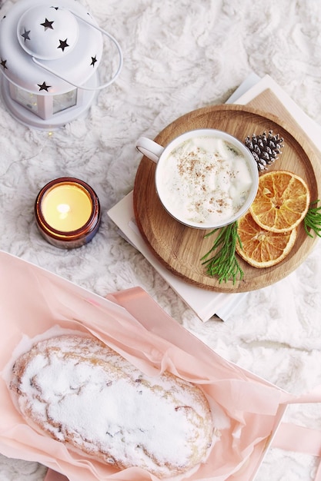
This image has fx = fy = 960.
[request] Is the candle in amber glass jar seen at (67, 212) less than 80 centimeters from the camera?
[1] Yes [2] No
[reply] 2
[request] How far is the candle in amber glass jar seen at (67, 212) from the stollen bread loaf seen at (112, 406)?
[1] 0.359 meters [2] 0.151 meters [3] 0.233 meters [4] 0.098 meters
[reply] 3
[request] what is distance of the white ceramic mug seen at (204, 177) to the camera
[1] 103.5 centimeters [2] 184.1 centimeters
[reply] 1
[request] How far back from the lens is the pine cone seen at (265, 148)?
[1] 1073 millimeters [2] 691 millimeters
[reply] 1
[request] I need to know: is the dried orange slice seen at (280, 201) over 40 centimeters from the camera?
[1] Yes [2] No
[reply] 1
